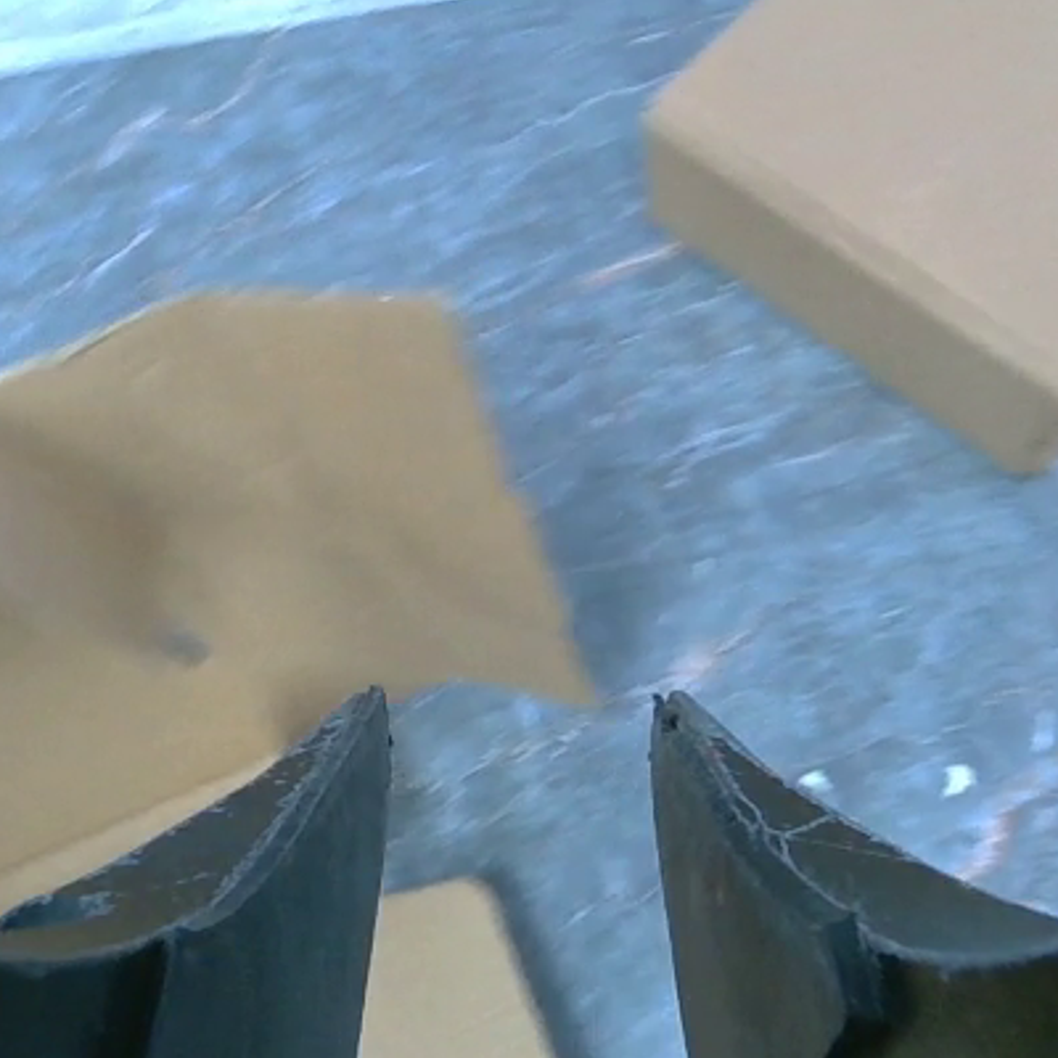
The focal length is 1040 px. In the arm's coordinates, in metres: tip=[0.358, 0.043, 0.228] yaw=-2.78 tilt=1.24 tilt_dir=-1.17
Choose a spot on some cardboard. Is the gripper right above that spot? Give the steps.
Cardboard: pixel (993, 173)
Where the gripper would land: (603, 866)
Error right in the picture ≈ 0.141 m
Error up in the picture ≈ 0.217 m
Picture right, in the arm's axes = (cos(yaw), sin(yaw)) = (cos(-2.78), sin(-2.78)) = (-0.935, -0.354)
Picture up, in the arm's axes = (-sin(yaw), cos(yaw)) = (0.354, -0.935)
Move = error right · picture right + error up · picture up = 0.141 · (-0.935, -0.354) + 0.217 · (0.354, -0.935) = (-0.055, -0.253) m
Target = tip + move = (0.358, 0.043) + (-0.055, -0.253) = (0.303, -0.210) m
Distance to move = √((-0.055)² + (-0.253)²) = 0.259 m
Lined up (within 0.02 m)? 0.259 ≥ 0.02, so no
